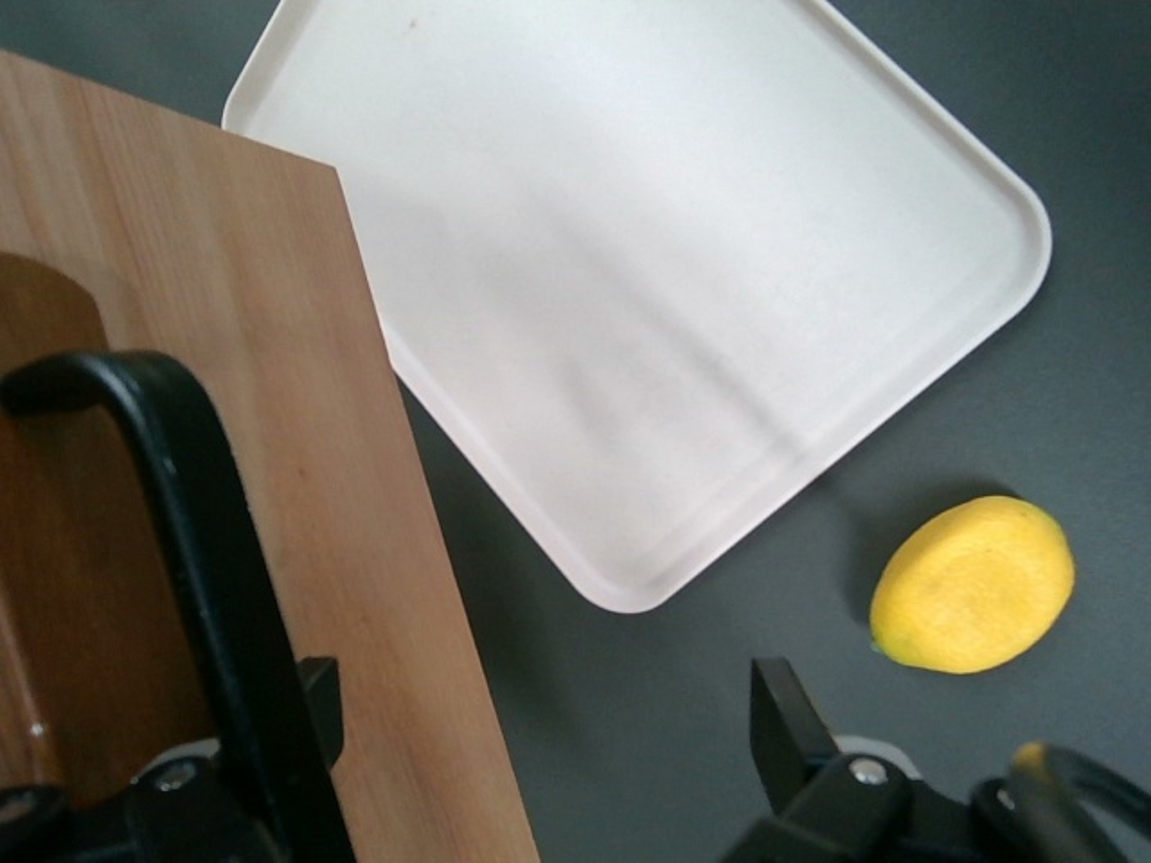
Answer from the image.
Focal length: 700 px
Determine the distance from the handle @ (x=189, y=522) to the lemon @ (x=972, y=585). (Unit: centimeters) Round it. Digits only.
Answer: 27
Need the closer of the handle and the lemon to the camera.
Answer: handle
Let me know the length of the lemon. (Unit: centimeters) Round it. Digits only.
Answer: 8
